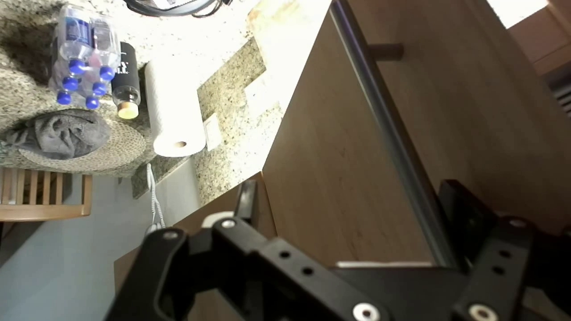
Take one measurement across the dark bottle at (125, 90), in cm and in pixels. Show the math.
True size ≈ 22.6 cm
Opposite edges: (122, 42), (128, 118)
Apparent size = √((128 − 122)² + (118 − 42)²) = 76 px
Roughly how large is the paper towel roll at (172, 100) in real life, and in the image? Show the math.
True size ≈ 32.1 cm
Opposite edges: (165, 57), (181, 156)
Apparent size = √((181 − 165)² + (156 − 57)²) = 100 px
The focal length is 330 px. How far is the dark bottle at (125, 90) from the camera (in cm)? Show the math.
Distance = focal length × true size ÷ apparent size = 330 × 22.6 ÷ 76 = 98.1 cm
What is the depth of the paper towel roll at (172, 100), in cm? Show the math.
Distance = focal length × true size ÷ apparent size = 330 × 32.1 ÷ 100 = 105.9 cm
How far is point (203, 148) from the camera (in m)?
1.175
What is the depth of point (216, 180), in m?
1.094
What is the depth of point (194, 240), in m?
0.114
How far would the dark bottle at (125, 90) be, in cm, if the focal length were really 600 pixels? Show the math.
Distance = focal length × true size ÷ apparent size = 600 × 22.6 ÷ 76 = 178.4 cm
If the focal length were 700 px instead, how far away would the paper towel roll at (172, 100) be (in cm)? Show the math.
Distance = focal length × true size ÷ apparent size = 700 × 32.1 ÷ 100 = 224.7 cm
